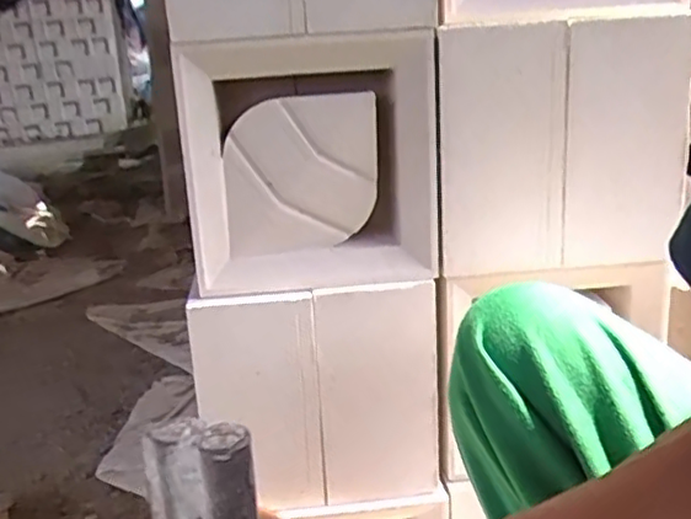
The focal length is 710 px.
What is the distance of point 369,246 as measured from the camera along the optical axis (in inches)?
23.86

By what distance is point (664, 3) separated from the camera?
22.36 inches

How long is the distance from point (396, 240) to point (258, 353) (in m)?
0.149

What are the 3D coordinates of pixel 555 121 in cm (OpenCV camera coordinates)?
(16.8, -11.1, 57.2)

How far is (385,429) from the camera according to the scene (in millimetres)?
631

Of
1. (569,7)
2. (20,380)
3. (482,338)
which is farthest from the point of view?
(20,380)

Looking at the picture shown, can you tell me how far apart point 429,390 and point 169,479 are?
437mm

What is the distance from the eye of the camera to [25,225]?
2.188m

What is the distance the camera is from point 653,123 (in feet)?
1.912

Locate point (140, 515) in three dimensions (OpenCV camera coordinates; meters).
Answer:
(-0.278, 0.348, 0.969)

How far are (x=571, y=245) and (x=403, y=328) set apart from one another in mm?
158

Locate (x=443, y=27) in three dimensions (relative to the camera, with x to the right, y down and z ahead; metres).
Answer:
(0.076, -0.179, 0.552)

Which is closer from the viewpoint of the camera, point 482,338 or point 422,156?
point 482,338

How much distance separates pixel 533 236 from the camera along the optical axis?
0.596 m

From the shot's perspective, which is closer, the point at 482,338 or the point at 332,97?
the point at 482,338

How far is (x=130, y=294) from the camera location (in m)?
1.864

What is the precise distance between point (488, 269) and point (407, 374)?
4.52 inches

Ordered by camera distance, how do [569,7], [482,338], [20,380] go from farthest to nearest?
[20,380] → [569,7] → [482,338]

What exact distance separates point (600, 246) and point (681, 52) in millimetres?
167

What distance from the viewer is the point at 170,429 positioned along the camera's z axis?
212mm

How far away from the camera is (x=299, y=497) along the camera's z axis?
629 millimetres

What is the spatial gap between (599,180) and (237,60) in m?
0.307
